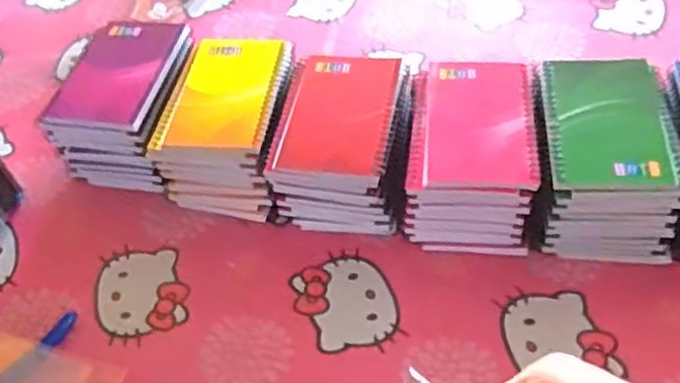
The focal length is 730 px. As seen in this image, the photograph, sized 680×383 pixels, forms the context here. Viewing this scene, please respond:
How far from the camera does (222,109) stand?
610 millimetres

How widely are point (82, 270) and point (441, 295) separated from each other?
29.0cm

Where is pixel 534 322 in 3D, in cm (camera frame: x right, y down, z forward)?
(14.2, 9.6, 53.1)

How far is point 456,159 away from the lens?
54.5 centimetres

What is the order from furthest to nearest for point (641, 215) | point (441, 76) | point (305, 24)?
point (305, 24) → point (441, 76) → point (641, 215)

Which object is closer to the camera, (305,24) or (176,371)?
(176,371)

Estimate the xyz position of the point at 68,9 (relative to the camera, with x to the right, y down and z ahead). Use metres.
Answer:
(-0.310, -0.207, 0.830)

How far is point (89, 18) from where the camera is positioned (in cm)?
81.9

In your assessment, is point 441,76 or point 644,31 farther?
point 644,31

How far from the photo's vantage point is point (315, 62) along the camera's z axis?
615 millimetres

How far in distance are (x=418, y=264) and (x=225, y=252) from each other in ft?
0.51

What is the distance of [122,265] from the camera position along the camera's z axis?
1.944ft

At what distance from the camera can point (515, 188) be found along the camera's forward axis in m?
0.53

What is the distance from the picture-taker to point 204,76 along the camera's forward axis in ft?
2.05

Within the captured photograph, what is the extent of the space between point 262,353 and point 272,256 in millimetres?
86

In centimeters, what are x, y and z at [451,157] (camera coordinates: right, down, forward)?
(8.4, -2.5, 54.6)

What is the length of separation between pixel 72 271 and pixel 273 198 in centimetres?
17.5

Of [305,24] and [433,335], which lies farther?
[305,24]

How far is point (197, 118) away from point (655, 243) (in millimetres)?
370

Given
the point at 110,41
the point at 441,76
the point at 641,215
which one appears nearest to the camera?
the point at 641,215

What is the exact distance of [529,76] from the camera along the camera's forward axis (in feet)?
1.92

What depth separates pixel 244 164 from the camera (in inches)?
22.50

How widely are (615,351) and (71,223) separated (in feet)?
1.47
